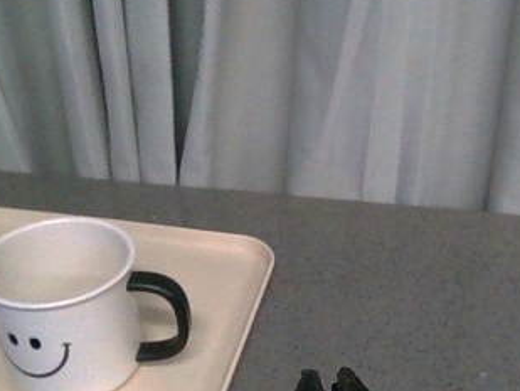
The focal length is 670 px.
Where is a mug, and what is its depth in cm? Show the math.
Pixel: (56, 280)
Opposite edges: (54, 220), (117, 387)
Span in pixels = sqrt((117 - 54)^2 + (387 - 220)^2) = 178 px
True span ≈ 11.5 cm
Distance from the camera = focal length * true span / span in pixels = 670 * 11.5 / 178 = 43.3 cm
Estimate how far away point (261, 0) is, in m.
0.566
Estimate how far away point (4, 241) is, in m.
0.415
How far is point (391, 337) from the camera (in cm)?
47.3
